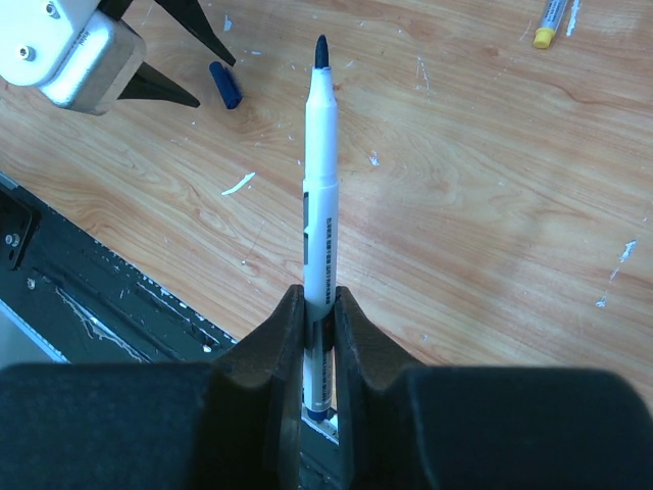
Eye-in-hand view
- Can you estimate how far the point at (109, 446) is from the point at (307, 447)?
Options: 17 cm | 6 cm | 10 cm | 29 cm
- 29 cm
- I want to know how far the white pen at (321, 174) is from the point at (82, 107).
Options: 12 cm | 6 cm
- 12 cm
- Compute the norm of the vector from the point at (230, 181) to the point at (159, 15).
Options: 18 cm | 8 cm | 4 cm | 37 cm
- 18 cm
